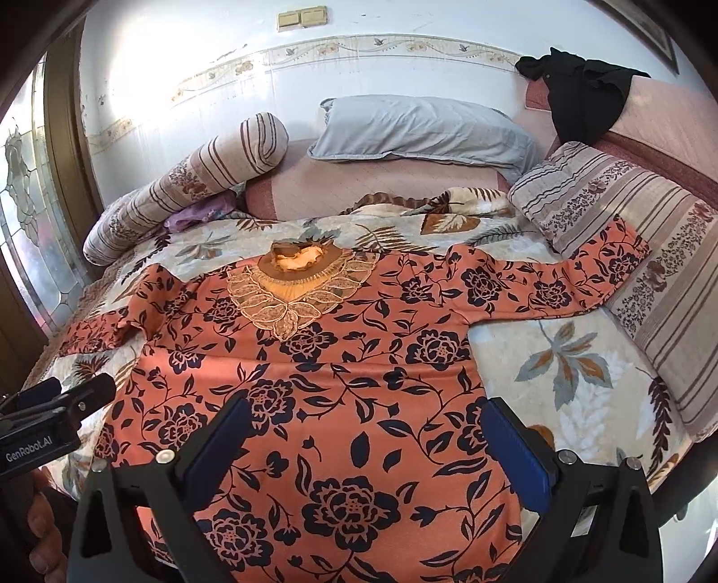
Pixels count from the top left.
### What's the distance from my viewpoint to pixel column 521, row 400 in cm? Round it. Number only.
26

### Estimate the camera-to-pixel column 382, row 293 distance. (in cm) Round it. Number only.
42

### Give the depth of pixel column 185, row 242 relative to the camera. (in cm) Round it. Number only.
63

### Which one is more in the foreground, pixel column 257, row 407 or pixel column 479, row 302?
pixel column 257, row 407

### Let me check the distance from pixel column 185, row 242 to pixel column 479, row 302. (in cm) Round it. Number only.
73

